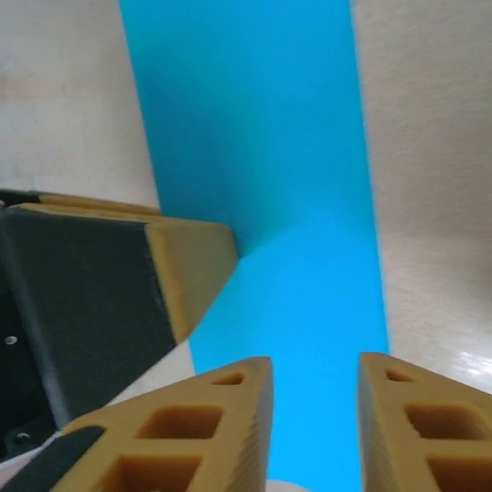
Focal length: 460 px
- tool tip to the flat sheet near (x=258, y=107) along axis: 0.069 metres
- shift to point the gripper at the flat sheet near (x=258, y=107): left: 0.018 metres, up: 0.037 metres
